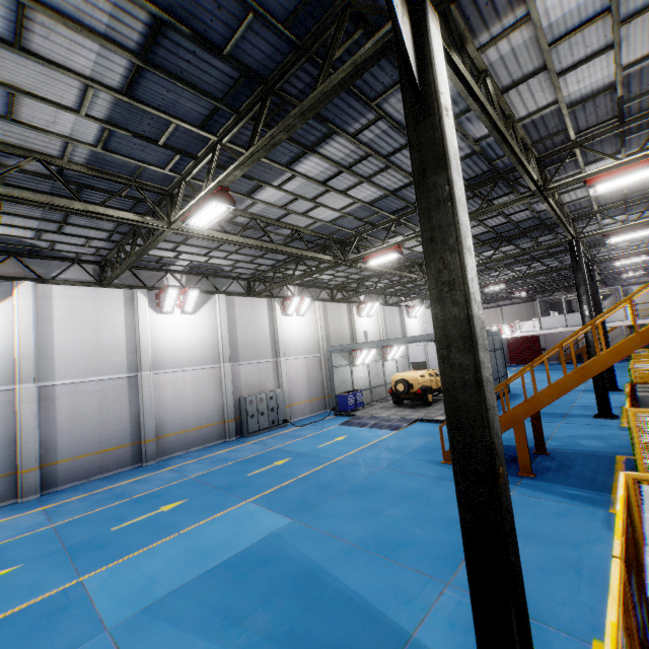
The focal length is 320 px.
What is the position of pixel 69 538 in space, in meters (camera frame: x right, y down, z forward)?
(-6.64, 5.58, 8.45)

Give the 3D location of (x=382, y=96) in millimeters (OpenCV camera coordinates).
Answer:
(1183, -4620, 6586)

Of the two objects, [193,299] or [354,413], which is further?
[354,413]

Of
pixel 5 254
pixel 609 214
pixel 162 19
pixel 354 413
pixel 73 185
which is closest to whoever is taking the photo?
pixel 162 19

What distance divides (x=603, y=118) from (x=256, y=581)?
43.0 feet

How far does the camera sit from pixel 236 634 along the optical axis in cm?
491

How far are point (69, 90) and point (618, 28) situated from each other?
9679 millimetres

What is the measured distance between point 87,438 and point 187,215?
11.0m

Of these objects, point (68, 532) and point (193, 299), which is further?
point (193, 299)

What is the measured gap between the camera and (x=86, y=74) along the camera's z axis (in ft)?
18.1

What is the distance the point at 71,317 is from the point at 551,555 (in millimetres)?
16943

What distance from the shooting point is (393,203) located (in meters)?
11.7

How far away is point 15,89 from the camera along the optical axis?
5.57 meters

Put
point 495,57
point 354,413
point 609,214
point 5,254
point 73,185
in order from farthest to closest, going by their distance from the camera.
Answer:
point 354,413 → point 609,214 → point 5,254 → point 73,185 → point 495,57

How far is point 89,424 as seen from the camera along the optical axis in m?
13.3

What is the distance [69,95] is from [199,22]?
2945 mm

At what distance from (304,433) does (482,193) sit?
13.7 m

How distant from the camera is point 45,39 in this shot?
487 cm

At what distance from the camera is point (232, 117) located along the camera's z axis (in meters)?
6.80

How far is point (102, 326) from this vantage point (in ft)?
46.3

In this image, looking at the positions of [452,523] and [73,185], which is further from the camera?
[73,185]

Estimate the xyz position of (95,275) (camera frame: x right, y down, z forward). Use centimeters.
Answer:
(-1003, -216, 1423)

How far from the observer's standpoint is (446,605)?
16.5 feet
